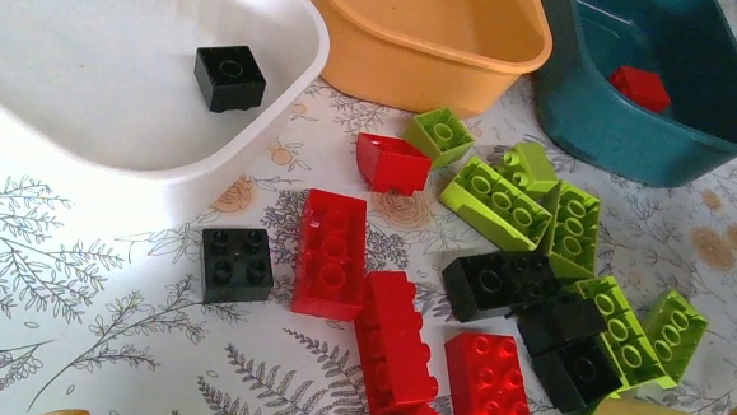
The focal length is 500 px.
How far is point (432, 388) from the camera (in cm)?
22.1
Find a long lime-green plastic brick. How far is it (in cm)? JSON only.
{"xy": [480, 196], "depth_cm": 30.3}
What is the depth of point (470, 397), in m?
0.239
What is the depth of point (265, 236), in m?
0.245
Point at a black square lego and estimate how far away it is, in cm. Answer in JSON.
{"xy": [232, 83], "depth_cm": 27.5}
